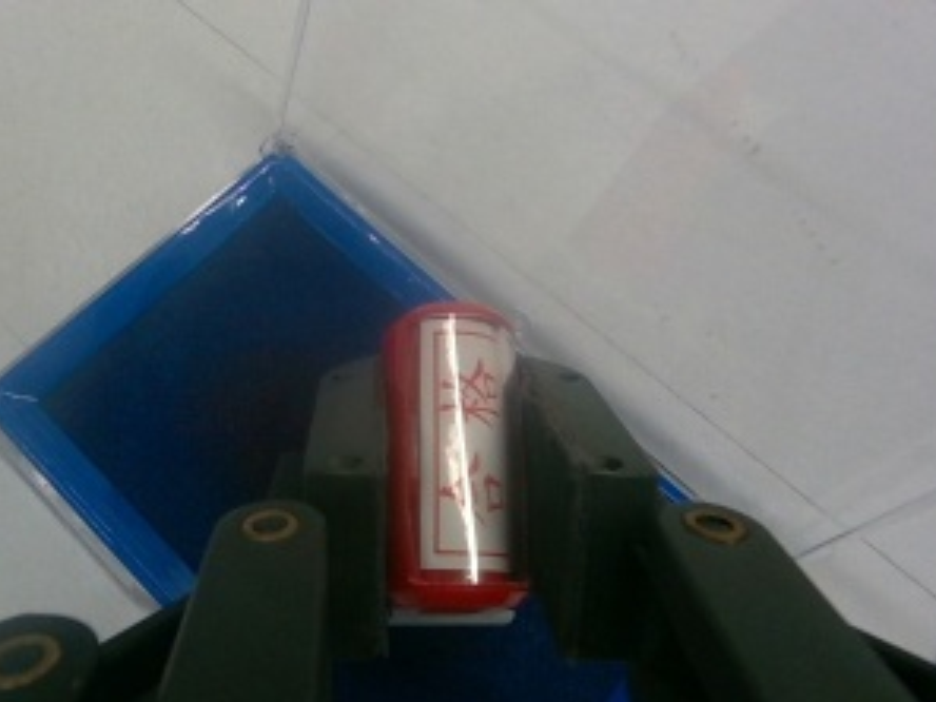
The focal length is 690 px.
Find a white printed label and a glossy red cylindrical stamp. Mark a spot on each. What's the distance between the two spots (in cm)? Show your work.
White printed label: at (466, 343), depth ≈ 9.7 cm
Glossy red cylindrical stamp: at (456, 523), depth ≈ 8.8 cm
Gap across the image ≈ 2.4 cm
Depth gap = 9.7 - 8.8 = 0.9 cm
Distance = √(gap across the image² + depth gap²) = √(2.4² + 0.9²) = 2.6 cm
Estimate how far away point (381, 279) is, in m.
0.147
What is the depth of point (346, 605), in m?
0.077
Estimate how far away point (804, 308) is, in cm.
16.7
